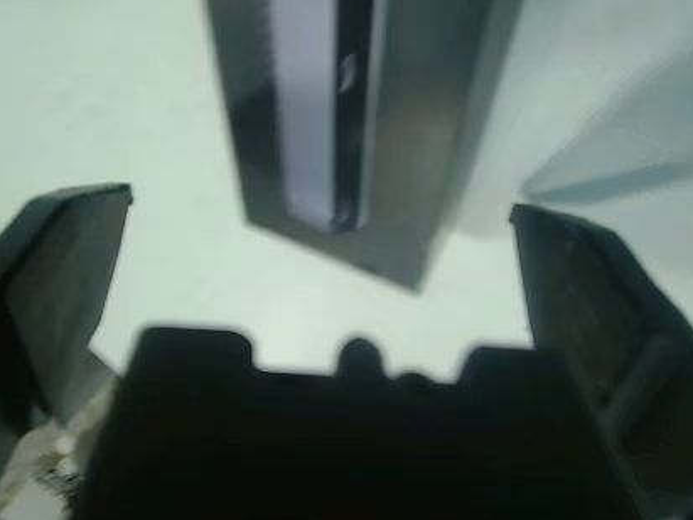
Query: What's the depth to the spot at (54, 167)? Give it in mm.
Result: 249 millimeters
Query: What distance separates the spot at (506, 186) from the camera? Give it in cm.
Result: 12.9 centimeters
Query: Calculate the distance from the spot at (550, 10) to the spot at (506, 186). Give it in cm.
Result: 4.4 centimeters
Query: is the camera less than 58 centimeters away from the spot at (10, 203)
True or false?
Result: true
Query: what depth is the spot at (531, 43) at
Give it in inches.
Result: 4.0 inches
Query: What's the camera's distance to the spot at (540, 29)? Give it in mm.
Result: 98 millimeters
